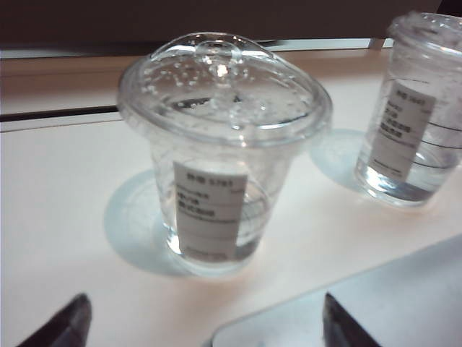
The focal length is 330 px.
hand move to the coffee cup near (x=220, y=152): Right by 2 mm / up by 23 mm / forward by 56 mm
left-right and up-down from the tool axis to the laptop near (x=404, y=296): Right by 100 mm / down by 67 mm
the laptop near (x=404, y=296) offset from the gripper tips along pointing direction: 62 mm
